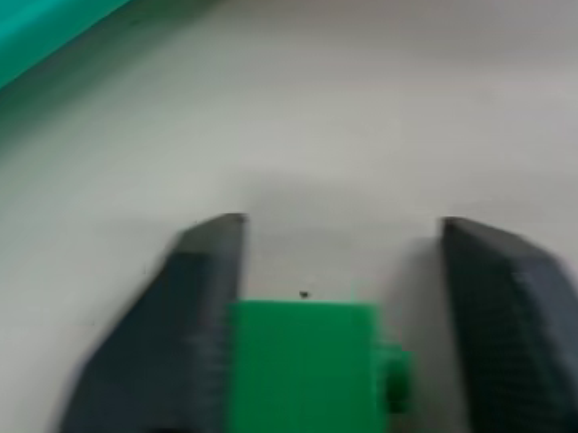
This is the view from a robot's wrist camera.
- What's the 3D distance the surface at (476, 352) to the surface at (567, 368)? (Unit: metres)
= 0.027
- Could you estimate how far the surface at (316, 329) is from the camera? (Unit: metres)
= 0.089
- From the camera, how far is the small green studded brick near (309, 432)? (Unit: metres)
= 0.079
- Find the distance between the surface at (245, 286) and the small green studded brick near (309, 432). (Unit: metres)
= 0.030
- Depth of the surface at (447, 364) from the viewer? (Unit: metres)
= 0.089
